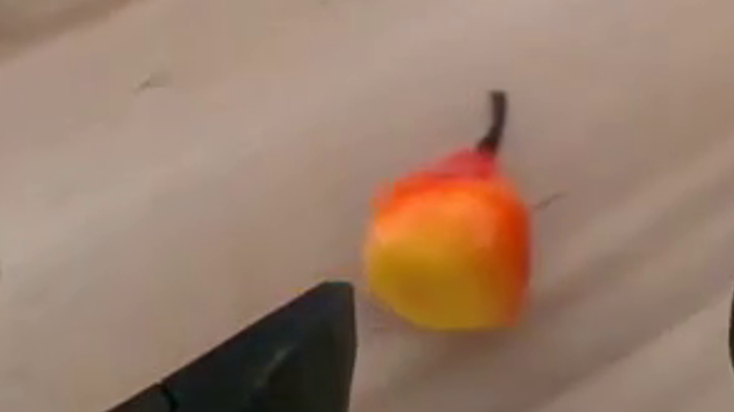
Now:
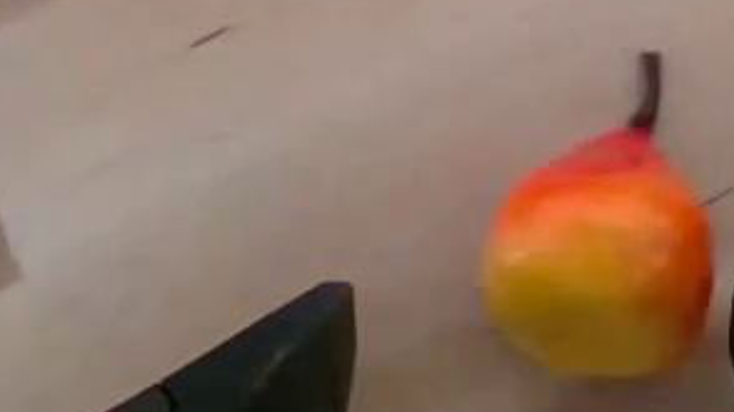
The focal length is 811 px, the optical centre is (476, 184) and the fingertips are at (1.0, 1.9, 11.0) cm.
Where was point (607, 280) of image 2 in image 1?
[458, 259]
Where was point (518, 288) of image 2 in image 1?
[390, 267]
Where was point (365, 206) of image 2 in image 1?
[280, 212]
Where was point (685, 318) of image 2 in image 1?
[515, 284]
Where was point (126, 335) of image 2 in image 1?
[89, 318]
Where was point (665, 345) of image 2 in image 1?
[502, 305]
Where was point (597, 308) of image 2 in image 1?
[451, 279]
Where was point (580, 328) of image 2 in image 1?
[438, 294]
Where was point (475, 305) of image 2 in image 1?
[366, 286]
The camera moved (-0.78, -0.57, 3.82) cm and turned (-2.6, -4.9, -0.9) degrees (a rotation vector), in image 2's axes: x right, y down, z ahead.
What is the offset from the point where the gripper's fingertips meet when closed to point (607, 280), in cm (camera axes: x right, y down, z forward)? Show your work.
In image 1: (458, 259)
Lens distortion: small
With the camera's turn undone = (458, 259) rotated by (2.6, 4.9, 0.9) degrees = (526, 222)
Parallax in x = 526 − 607 = -81 px
Pixels from centre = 526 − 476 = 50 px
Depth = (focal length × move right − pixels from centre × move ahead) ÷ parallax = (811 × (-0.78) − 50 × 3.82) ÷ (-81) = (-632.58 − 191) ÷ (-81) = -823.58 ÷ (-81) = 10.2 cm
Right of the camera = (x − centre x) × depth ÷ focal length = (607 − 476) × 10.2 ÷ 811 = 1.6 cm
Down from the camera = (y − centre y) × depth ÷ focal length = (280 − 184) × 10.2 ÷ 811 = 1.2 cm
Offset = (right, down, depth) − fingertips = (1.6, 1.2, 10.2) − (1.0, 1.9, 11.0) = (0.6, -0.7, -0.8) cm
Between the fingers? yes
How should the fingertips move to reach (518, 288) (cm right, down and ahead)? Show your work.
In image 1: (390, 267)
Lens distortion: small
With the camera's turn undone = (390, 267) rotated by (2.6, 4.9, 0.9) degrees = (459, 229)
Parallax in x = 459 − 518 = -59 px
Pixels from centre = 459 − 476 = -17 px
Depth = (focal length × move right − pixels from centre × move ahead) ÷ parallax = (811 × (-0.78) − (-17) × 3.82) ÷ (-59) = (-632.58 − (-64.94)) ÷ (-59) = -567.64 ÷ (-59) = 9.6 cm
Right of the camera = (x − centre x) × depth ÷ focal length = (518 − 476) × 9.6 ÷ 811 = 0.5 cm
Down from the camera = (y − centre y) × depth ÷ focal length = (288 − 184) × 9.6 ÷ 811 = 1.2 cm
Offset = (right, down, depth) − fingertips = (0.5, 1.2, 9.6) − (1.0, 1.9, 11.0) = (-0.5, -0.7, -1.4) cm
Between the fingers? maybe
